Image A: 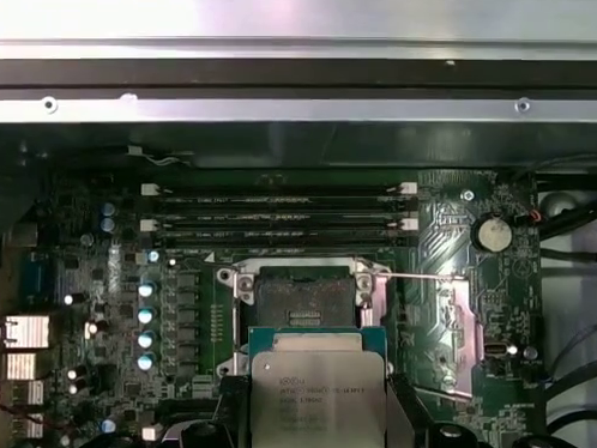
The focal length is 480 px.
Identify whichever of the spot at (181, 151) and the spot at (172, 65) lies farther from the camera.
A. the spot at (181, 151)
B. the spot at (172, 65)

A

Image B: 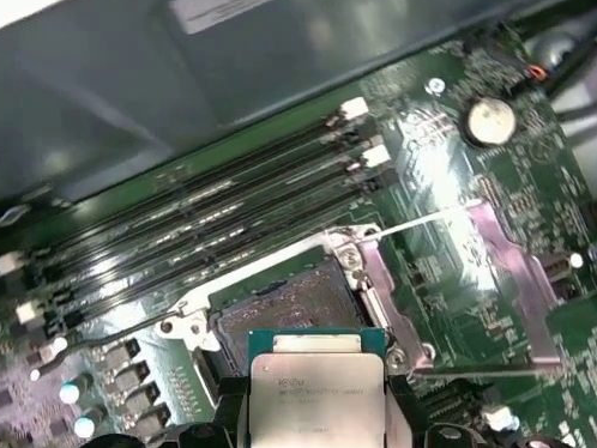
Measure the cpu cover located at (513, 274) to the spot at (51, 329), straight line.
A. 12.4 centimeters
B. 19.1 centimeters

B

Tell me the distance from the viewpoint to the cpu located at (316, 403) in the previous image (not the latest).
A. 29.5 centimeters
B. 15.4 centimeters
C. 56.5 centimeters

B

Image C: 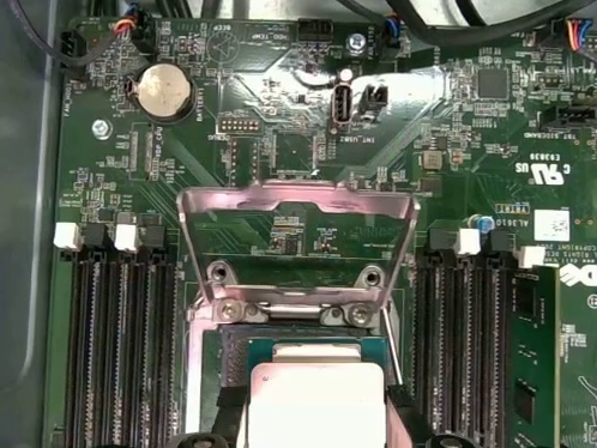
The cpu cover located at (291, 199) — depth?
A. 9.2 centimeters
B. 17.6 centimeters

B

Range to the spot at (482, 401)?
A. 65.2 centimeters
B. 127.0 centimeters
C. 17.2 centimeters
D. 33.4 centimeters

C

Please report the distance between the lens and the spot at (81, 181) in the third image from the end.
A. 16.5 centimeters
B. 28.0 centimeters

B

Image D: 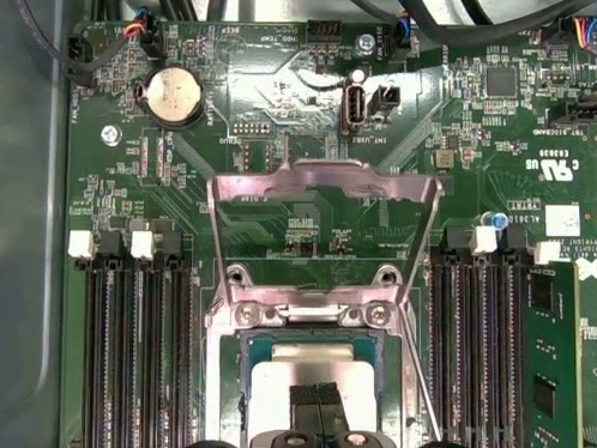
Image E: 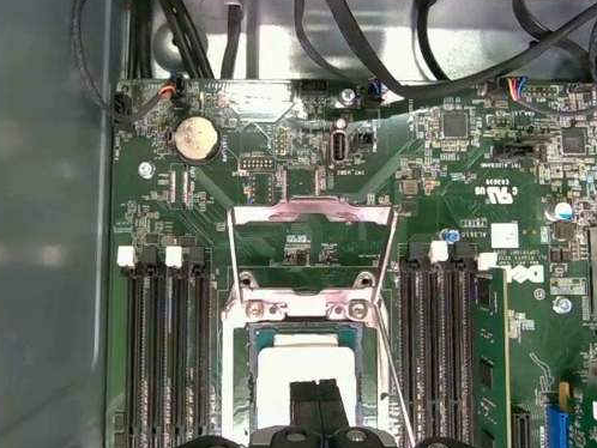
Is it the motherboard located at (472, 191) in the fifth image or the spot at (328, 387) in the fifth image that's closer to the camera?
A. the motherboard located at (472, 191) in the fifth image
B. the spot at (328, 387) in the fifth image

B

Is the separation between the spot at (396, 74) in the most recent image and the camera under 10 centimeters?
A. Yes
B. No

B

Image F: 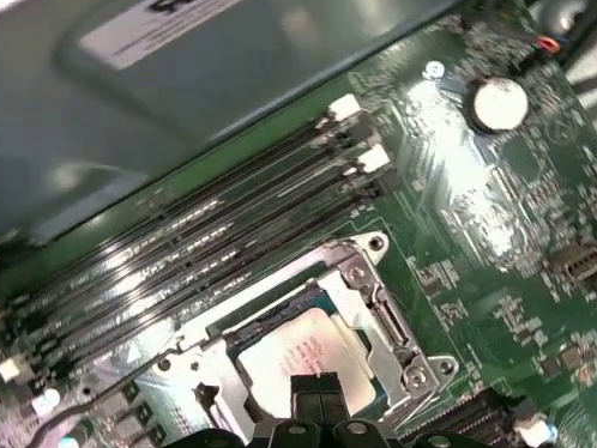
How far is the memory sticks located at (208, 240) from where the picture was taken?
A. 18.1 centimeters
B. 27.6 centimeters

A

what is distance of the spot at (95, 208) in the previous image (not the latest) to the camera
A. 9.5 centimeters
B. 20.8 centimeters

B

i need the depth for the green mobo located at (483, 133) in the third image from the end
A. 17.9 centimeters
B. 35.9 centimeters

A

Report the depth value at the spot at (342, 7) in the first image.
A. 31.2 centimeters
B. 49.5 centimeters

A

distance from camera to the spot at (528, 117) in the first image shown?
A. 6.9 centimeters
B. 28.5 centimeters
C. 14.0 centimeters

C

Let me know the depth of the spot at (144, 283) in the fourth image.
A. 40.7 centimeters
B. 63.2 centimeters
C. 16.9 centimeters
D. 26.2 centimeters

C

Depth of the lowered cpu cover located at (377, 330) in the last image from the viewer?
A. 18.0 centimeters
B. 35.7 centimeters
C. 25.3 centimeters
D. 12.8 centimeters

A

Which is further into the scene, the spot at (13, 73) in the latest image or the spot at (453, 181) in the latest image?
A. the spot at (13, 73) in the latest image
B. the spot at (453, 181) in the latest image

B

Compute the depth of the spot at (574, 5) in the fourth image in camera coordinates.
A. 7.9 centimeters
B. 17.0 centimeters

B

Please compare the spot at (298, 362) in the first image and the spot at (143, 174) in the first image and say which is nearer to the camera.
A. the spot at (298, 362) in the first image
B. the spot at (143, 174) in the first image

A

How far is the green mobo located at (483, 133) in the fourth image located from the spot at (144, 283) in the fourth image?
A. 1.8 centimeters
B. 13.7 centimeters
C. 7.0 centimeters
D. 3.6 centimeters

B

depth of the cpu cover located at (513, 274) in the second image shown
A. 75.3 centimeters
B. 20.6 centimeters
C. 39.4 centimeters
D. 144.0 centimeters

B

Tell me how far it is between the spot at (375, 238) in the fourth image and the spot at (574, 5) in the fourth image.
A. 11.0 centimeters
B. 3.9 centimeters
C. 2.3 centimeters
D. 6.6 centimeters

A

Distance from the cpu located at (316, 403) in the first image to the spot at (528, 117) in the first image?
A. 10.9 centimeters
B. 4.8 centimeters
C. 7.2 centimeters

A

